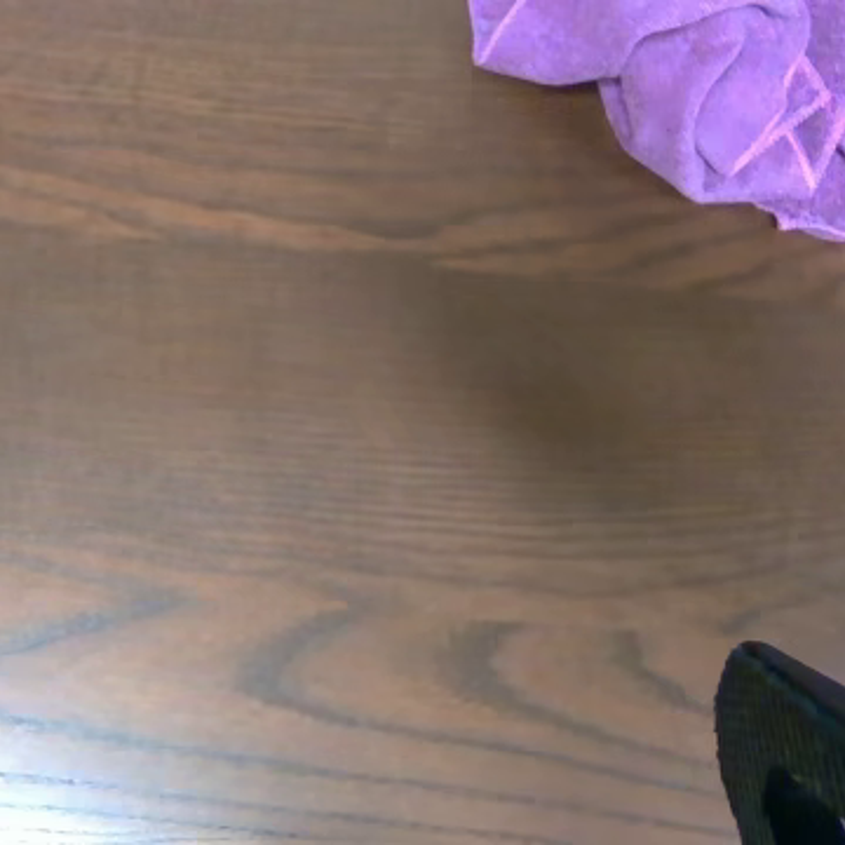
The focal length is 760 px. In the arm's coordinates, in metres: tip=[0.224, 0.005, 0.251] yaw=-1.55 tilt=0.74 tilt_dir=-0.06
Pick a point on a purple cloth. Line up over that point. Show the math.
Purple cloth: pixel (825, 109)
Where the gripper would land: (298, 673)
Error right in the picture ≈ 0.271 m
Error up in the picture ≈ 0.285 m
Picture right, in the arm's axes = (cos(yaw), sin(yaw)) = (cos(-1.55), sin(-1.55)) = (0.021, -1.000)
Picture up, in the arm's axes = (-sin(yaw), cos(yaw)) = (1.000, 0.021)
Move = error right * picture right + error up * picture up = 0.271 * (0.021, -1.000) + 0.285 * (1.000, 0.021) = (0.291, -0.265) m
Goal = tip + move = (0.224, 0.005) + (0.291, -0.265) = (0.515, -0.260) m
Distance to move = sqrt(0.291^2 + (-0.265)^2) = 0.394 m
Lined up to begin with (within 0.02 m)? 0.394 >= 0.02, so no
